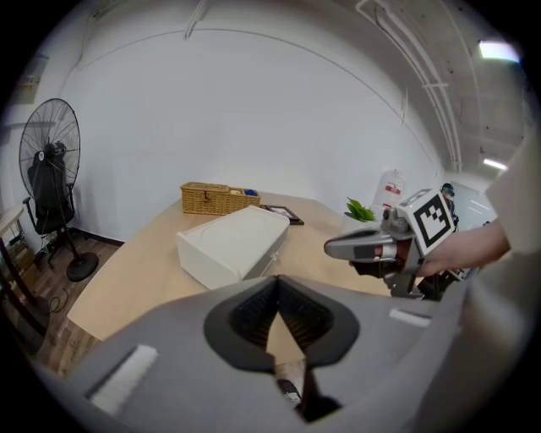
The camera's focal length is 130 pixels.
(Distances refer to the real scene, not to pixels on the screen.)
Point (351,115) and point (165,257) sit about 158.3 cm from each other.
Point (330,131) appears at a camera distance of 93.7 cm.
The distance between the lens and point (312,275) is 27.9 cm.
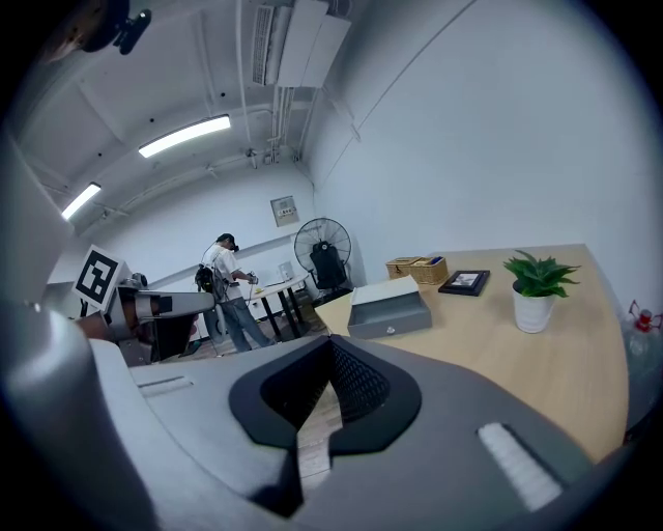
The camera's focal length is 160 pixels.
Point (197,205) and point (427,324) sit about 363.4 cm from each other.
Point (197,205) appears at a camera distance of 232.0 cm.
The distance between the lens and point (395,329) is 39.6 cm.
